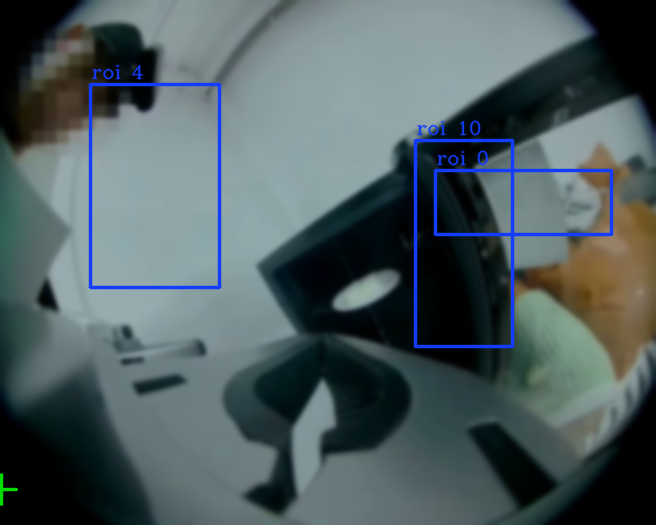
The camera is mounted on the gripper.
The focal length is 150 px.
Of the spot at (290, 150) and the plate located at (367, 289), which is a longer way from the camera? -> The spot at (290, 150).
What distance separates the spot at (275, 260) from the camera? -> 32 centimetres.
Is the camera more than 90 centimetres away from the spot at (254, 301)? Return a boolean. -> False
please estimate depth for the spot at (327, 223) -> 25 centimetres.
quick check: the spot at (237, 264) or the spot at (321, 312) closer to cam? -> The spot at (321, 312).
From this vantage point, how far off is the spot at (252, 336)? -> 55 centimetres.
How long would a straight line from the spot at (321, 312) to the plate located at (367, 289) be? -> 15 centimetres.
